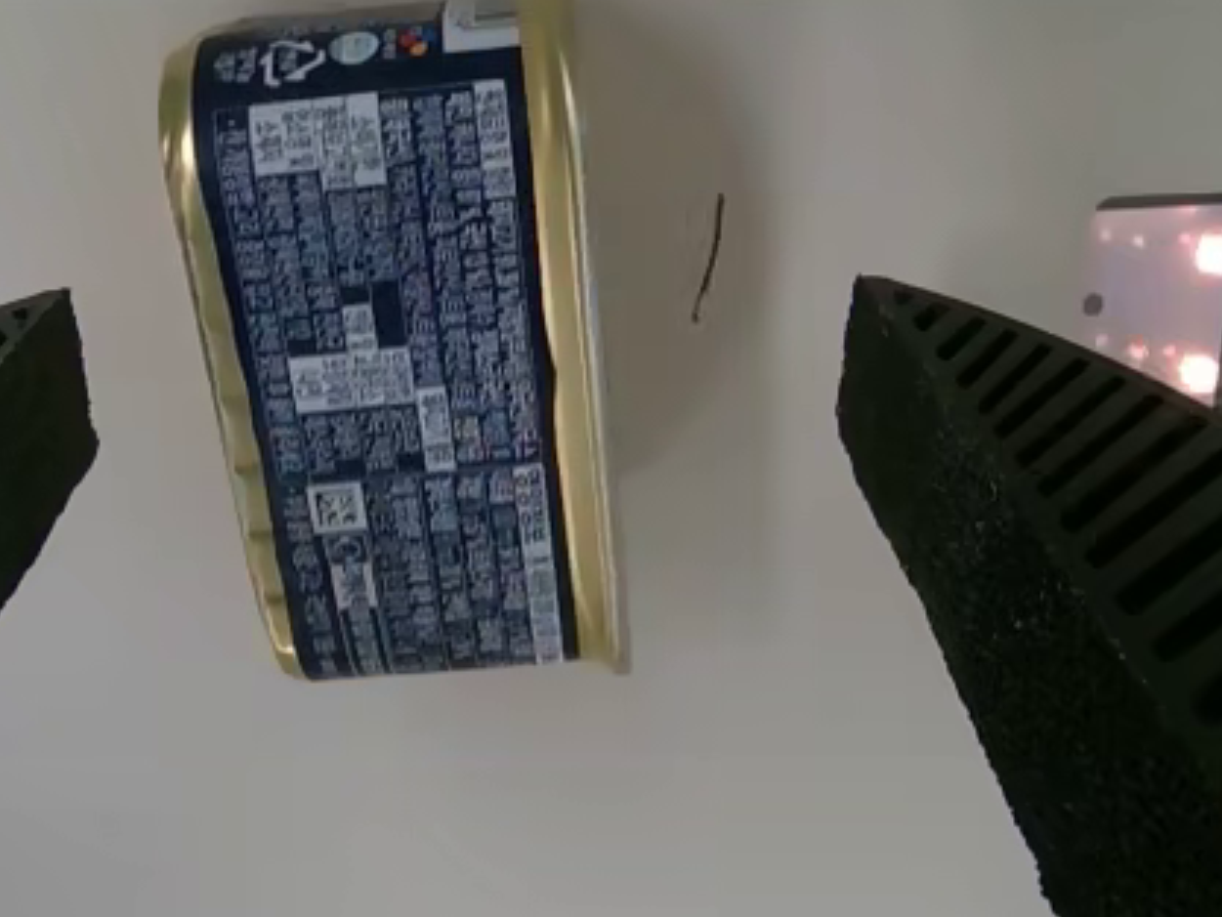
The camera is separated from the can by 13.2 cm.
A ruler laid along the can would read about 8.8 cm.
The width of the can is 4.8 cm.
